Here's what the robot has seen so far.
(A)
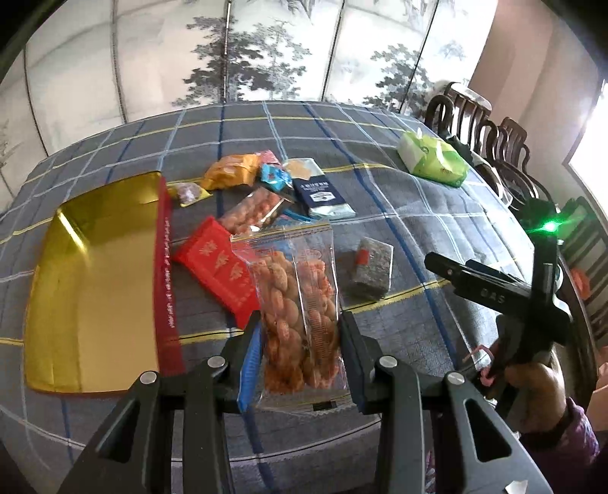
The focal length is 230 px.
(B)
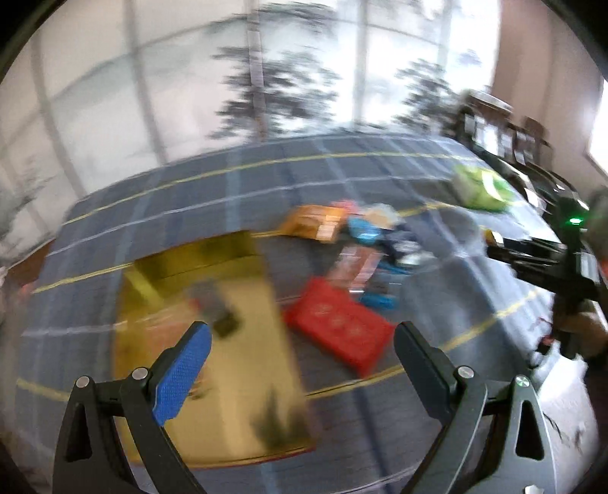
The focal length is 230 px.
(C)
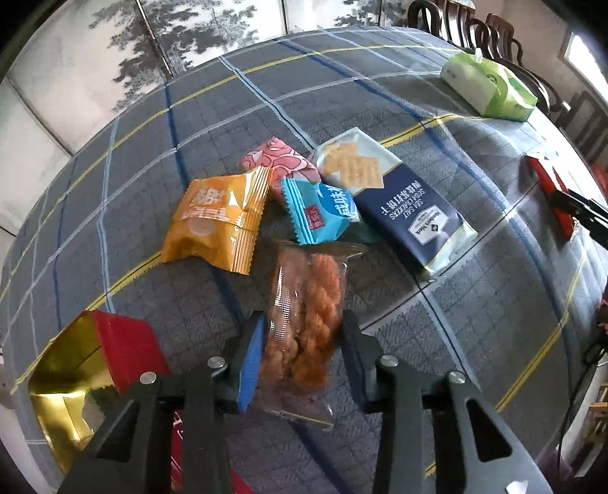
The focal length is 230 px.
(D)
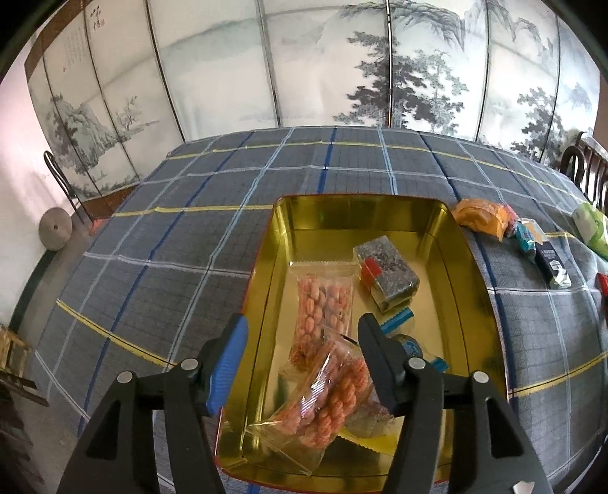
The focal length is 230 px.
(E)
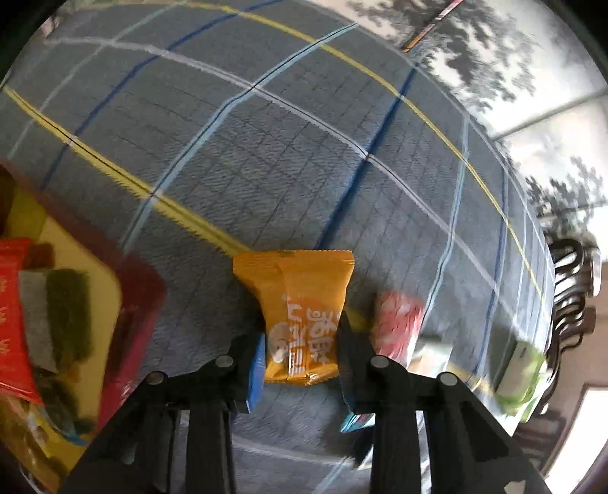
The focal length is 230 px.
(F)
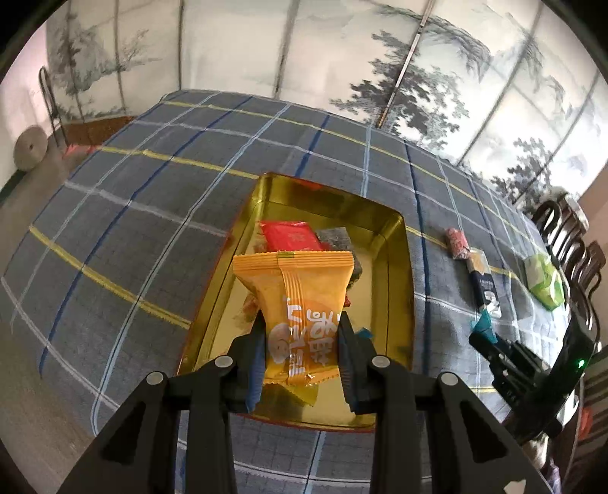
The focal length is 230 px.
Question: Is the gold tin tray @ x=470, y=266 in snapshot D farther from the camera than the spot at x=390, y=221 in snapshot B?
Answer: no

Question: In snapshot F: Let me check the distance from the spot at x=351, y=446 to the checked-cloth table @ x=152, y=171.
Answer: 43.3 cm

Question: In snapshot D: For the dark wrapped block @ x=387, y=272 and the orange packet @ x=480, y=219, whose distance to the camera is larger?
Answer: the orange packet

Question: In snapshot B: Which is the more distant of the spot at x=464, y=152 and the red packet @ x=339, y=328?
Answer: the spot at x=464, y=152

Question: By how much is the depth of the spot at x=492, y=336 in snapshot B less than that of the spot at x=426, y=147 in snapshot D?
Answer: 18.8 cm

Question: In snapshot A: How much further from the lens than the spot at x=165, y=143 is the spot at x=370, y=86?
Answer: 61.4 cm

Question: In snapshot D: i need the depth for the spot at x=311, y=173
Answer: 35.1 cm

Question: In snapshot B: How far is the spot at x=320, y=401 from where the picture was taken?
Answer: 19.3 cm

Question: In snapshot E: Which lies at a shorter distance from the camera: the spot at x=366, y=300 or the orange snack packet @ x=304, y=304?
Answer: the orange snack packet @ x=304, y=304

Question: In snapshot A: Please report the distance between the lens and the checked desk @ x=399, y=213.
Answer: 30.7 cm

